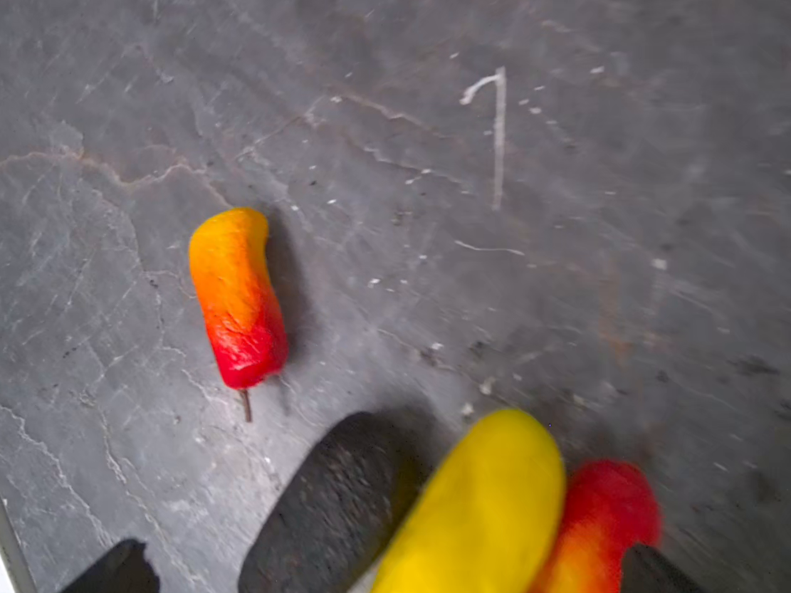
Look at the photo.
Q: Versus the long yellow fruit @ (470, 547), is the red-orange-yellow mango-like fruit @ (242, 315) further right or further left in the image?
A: left
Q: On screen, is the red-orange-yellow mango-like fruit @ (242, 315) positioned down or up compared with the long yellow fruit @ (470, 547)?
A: up
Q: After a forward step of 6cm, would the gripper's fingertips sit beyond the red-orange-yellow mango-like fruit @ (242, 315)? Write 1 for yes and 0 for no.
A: 0
